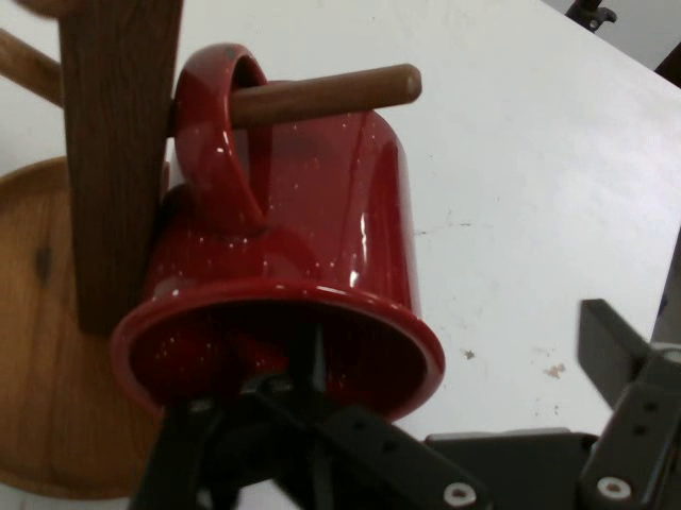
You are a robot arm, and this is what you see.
> Is pixel (396, 413) out past 10 cm from the camera?
yep
> I need the actual distance from the mug near (287, 244) to pixel (17, 43), not the on-screen one. Tell me briefly.
It's about 7.7 cm.
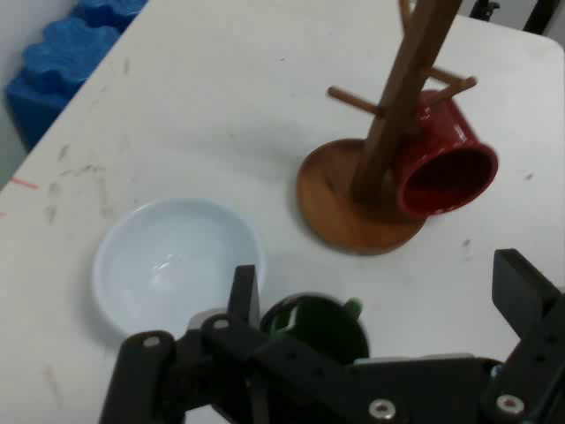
> Is the tree near (389, 132) out past 100 cm from the camera?
nope
> I need the actual distance from the tree near (389, 132) to the bowl near (176, 263), not the on-screen one. Tell me briefly.
It's about 23.7 cm.
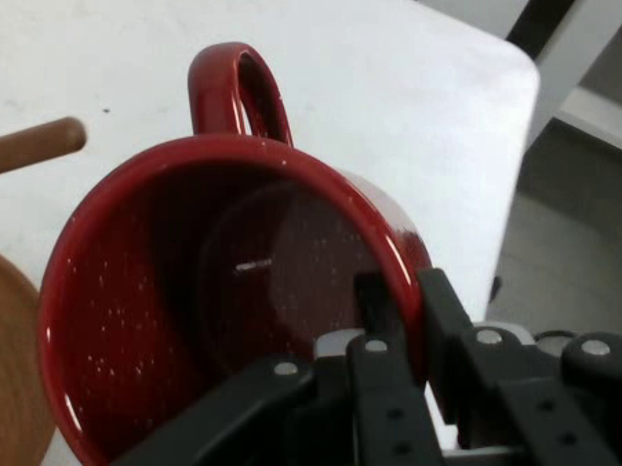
> Is the red mug near (237, 291) out past 12 cm from the camera?
yep
> I need the actual distance from the red mug near (237, 291) to pixel (189, 17), not the on-screen one. Tell me briefly.
It's about 28.4 cm.
